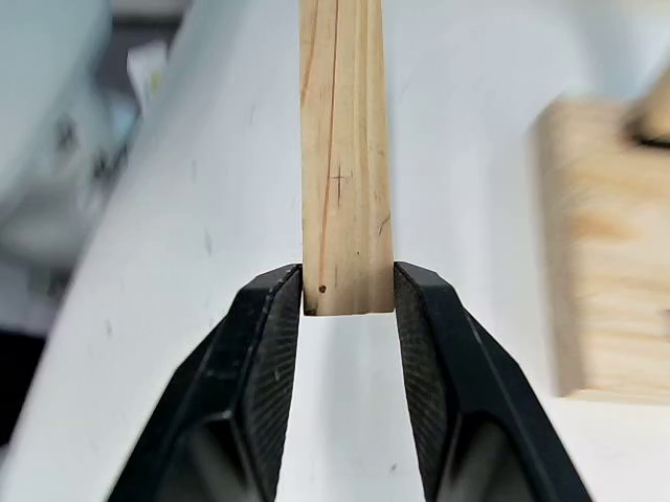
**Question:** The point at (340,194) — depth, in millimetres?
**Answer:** Roughly 110 mm.

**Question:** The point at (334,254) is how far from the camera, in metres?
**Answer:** Roughly 0.104 m.

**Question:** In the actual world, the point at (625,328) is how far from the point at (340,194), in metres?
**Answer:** Roughly 0.124 m.

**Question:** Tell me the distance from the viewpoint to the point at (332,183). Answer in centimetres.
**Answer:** Roughly 11.1 cm.

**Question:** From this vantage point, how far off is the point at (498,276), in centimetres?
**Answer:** Roughly 15.3 cm.

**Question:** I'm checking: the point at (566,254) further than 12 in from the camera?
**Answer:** No.

